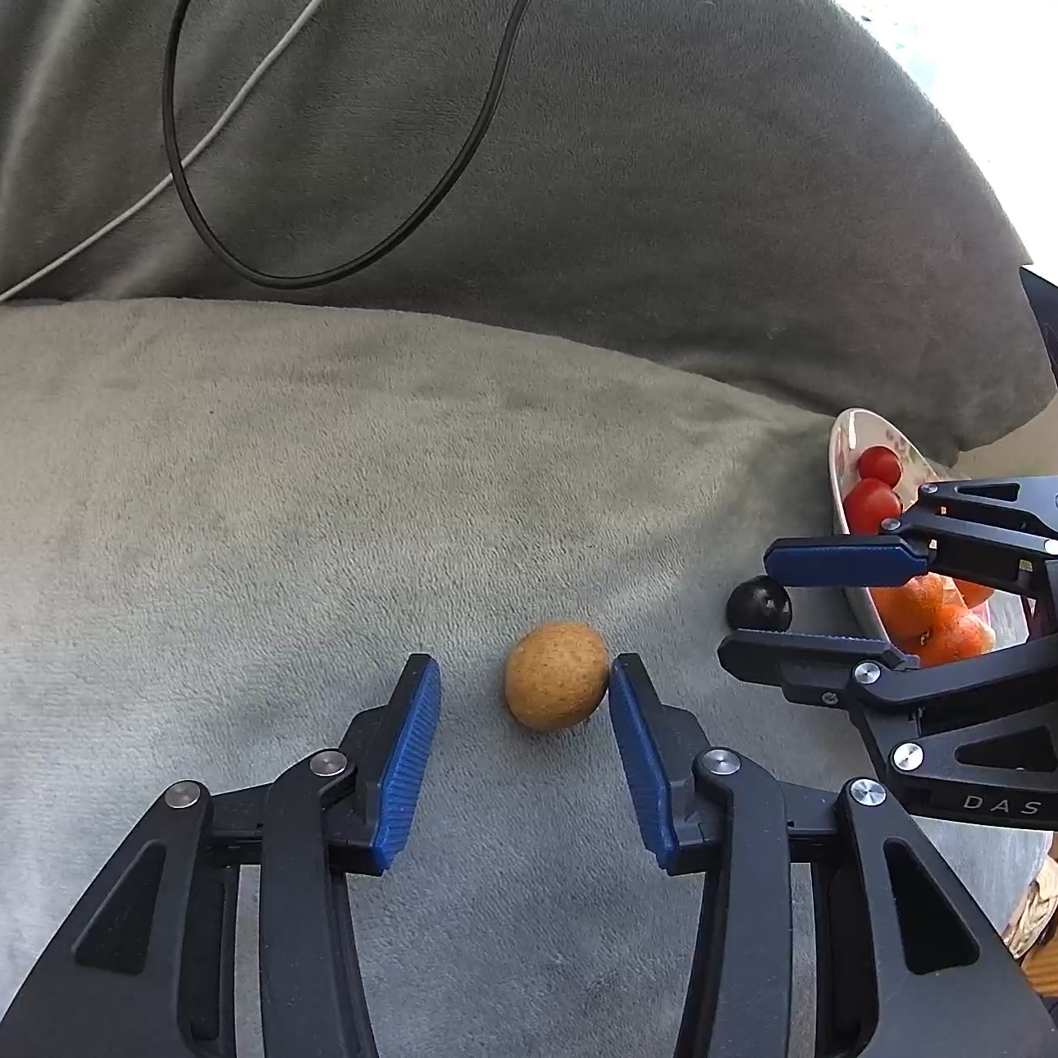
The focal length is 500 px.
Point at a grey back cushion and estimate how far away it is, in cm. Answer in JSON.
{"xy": [617, 198], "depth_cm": 16.2}
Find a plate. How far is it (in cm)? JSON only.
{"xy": [843, 452], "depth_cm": 21.4}
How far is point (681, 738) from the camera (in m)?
0.084
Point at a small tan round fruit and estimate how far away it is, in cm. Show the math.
Location: (556, 687)
Edges: (556, 621), (556, 731)
Apparent size = 731 - 621 = 110 px
Real size ≈ 2.8 cm
Depth = focal length * real size / apparent size = 500 * 2.8 / 110 = 12.7 cm
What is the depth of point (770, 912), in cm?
4.3
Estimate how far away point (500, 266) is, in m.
0.189
